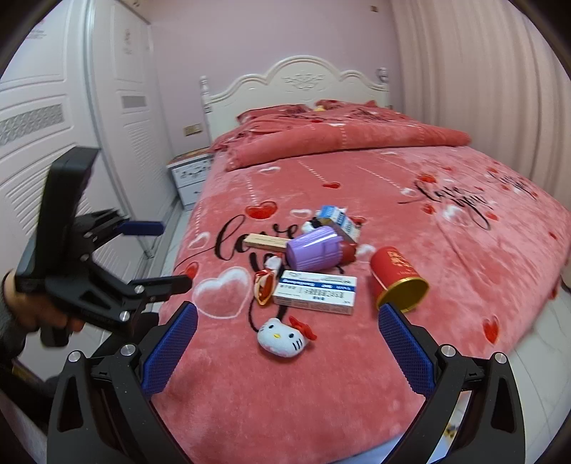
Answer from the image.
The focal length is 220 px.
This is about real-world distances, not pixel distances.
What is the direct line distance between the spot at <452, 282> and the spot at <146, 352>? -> 397 millimetres.
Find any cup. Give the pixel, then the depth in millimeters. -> <396, 277>, 238 millimetres
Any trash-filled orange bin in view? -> No.
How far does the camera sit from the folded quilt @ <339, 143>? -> 919 millimetres.
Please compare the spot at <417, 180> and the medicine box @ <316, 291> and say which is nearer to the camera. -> The medicine box @ <316, 291>.
